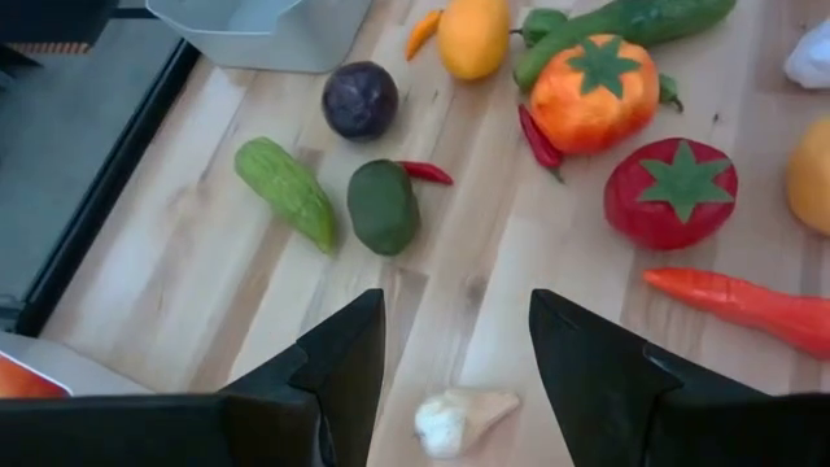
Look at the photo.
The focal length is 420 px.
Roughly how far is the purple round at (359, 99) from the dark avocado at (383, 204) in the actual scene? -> It comes to 0.097 m.
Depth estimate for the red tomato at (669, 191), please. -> That's 0.226 m.
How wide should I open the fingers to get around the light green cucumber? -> I'd say 0.042 m.
